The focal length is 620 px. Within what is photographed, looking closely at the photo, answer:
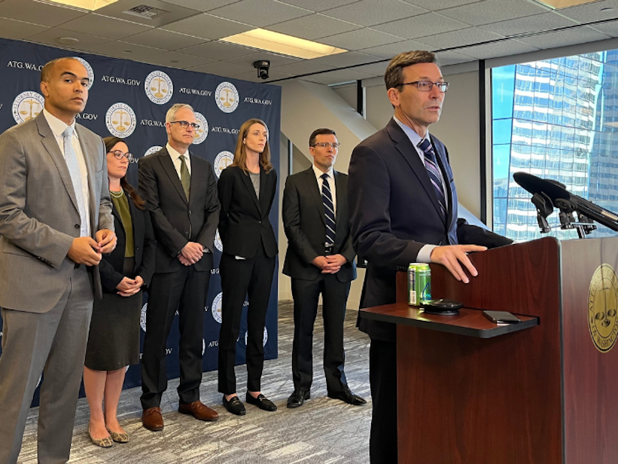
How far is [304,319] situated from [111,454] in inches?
58.8

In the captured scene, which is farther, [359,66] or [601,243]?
[359,66]

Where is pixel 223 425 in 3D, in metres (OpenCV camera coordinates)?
(-0.51, 1.16, 3.71)

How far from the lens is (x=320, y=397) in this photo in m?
4.32

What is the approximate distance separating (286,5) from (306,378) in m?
3.10

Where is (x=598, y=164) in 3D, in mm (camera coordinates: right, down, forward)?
(2984, -694, 6389)

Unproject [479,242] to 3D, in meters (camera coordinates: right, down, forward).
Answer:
(0.59, 0.04, 2.14)

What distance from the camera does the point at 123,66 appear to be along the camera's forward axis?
453cm

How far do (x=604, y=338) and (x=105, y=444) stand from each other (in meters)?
2.67

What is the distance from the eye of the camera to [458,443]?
1673mm

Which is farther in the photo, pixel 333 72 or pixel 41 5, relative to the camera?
pixel 333 72

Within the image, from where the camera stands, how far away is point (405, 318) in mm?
1514

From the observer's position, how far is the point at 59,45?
668 cm

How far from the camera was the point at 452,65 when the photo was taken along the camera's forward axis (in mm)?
7391

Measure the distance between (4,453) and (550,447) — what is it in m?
2.12

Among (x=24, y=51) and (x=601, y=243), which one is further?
(x=24, y=51)

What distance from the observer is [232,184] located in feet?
13.5

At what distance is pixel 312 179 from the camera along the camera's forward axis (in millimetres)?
4305

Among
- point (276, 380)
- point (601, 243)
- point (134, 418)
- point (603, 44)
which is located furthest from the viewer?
point (603, 44)

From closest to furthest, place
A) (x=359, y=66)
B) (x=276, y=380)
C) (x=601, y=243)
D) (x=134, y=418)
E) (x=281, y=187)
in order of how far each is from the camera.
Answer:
(x=601, y=243), (x=134, y=418), (x=276, y=380), (x=359, y=66), (x=281, y=187)

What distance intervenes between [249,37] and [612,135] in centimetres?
390

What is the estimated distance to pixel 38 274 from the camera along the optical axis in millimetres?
2553

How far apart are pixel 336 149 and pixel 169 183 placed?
119 centimetres
